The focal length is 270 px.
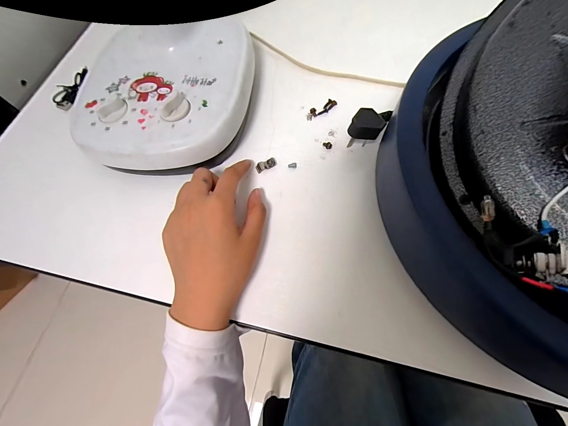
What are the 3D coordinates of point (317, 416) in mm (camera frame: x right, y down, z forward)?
(47, 286, 372)

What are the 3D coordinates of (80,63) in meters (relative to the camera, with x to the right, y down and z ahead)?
(-0.276, -0.203, 0.360)

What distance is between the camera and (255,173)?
0.925ft

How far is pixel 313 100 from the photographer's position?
0.319 m

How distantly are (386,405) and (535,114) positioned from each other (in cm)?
38.7

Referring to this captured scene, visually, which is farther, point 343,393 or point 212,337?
point 343,393

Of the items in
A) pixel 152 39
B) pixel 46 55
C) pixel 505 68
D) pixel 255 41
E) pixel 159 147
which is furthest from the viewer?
pixel 46 55

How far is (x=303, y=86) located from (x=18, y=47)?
0.481 m

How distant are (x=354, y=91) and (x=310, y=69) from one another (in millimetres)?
65

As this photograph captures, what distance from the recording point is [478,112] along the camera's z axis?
193mm

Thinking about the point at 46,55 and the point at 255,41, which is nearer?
the point at 255,41

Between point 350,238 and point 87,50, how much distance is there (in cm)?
43.4

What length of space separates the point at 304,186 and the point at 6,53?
1.685 ft

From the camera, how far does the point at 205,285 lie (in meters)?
0.202

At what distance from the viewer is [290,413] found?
16.16 inches

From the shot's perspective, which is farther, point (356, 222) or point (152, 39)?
point (152, 39)

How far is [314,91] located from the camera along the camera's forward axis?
325 mm

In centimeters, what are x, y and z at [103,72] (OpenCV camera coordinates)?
(-20.3, -15.8, 29.9)

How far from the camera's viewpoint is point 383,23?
0.373 meters

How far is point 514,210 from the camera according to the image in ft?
0.602

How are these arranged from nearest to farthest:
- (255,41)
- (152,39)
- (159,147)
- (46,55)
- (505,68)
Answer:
(505,68), (159,147), (152,39), (255,41), (46,55)

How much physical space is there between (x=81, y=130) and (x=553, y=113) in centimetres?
39.0

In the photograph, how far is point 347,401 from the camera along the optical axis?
37.3 cm
